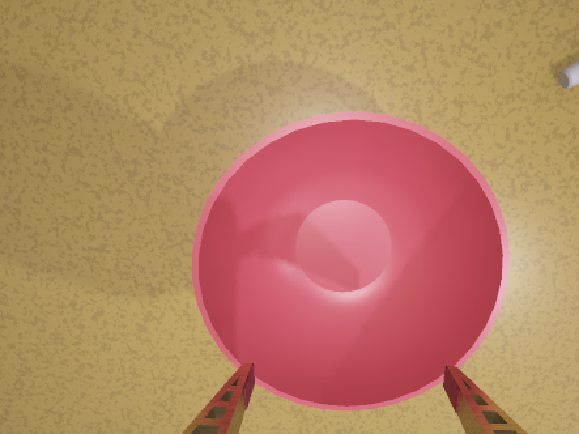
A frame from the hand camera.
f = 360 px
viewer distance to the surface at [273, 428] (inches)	9.6
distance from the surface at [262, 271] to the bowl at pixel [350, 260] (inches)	2.1
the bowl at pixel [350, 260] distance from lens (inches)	8.3
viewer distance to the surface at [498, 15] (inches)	7.3
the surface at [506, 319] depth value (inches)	8.5
